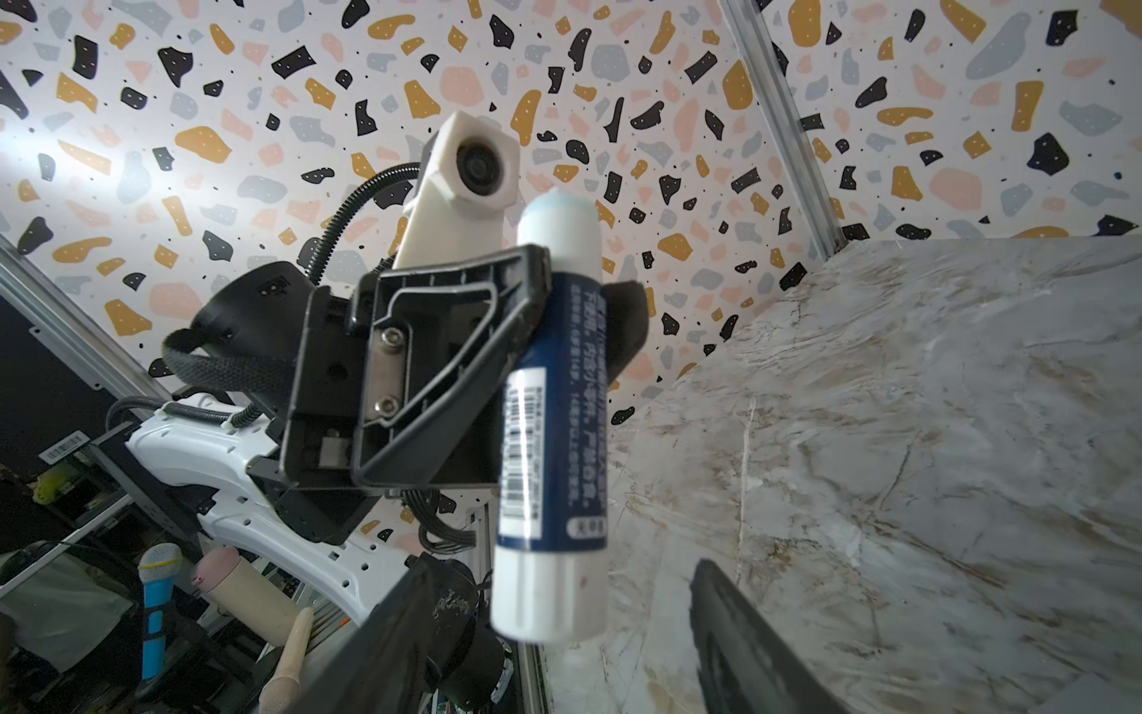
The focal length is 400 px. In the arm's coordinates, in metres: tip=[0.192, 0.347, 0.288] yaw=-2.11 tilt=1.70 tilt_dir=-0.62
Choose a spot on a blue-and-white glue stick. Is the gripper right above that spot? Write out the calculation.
Blue-and-white glue stick: at (549, 581)
Where the gripper would land: (557, 582)
Offset right in the picture ≈ 0.006 m
Offset up in the picture ≈ -0.014 m
Picture right, in the arm's axes = (cos(yaw), sin(yaw)) = (cos(-2.11), sin(-2.11)) = (-0.513, -0.858)
Picture up, in the arm's axes = (-sin(yaw), cos(yaw)) = (0.858, -0.513)
Move = offset right × picture right + offset up × picture up = 0.006 × (-0.513, -0.858) + (-0.014) × (0.858, -0.513) = (-0.015, 0.002) m
Goal = tip + move = (0.192, 0.347) + (-0.015, 0.002) = (0.177, 0.349) m
Distance to move = √((-0.015)² + 0.002²) = 0.015 m
Lined up (within 0.02 m)? 0.015 < 0.02, so yes
